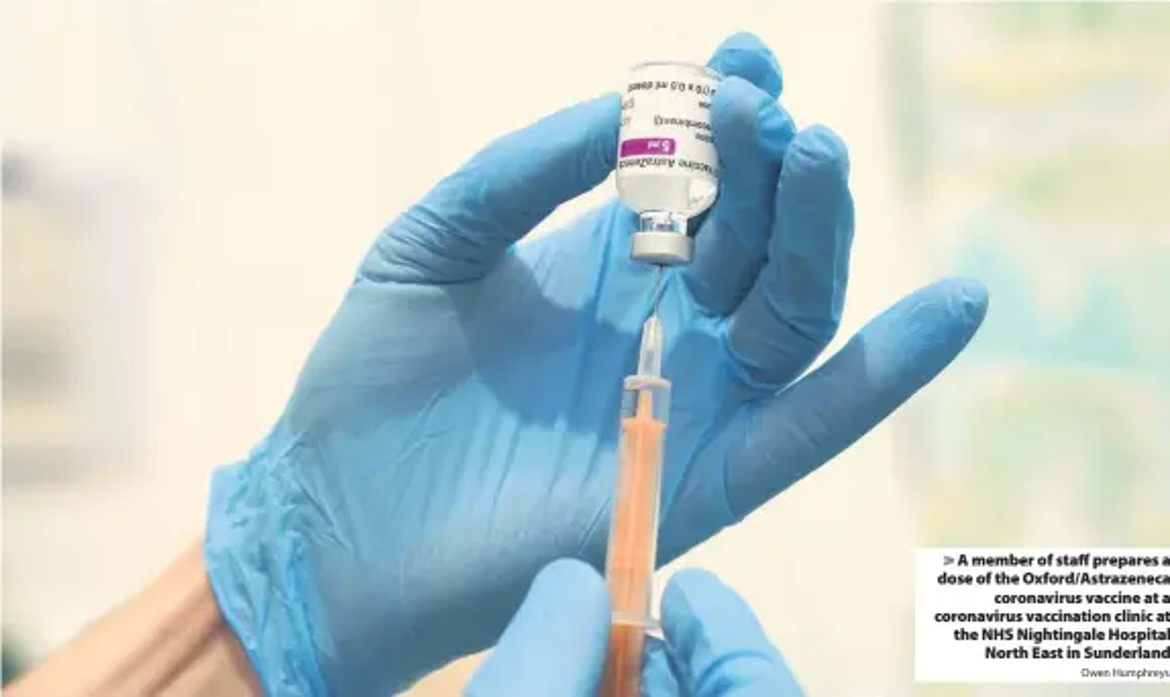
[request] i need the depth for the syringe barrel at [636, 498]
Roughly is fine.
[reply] 0.36 metres
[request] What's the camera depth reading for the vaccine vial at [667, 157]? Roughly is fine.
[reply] 0.37 metres
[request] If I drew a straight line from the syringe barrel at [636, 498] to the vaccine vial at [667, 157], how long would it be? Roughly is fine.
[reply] 0.08 metres
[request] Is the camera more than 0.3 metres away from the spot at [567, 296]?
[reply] yep
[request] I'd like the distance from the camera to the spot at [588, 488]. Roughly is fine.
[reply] 0.42 metres
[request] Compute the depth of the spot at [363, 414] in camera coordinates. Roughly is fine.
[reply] 0.44 metres
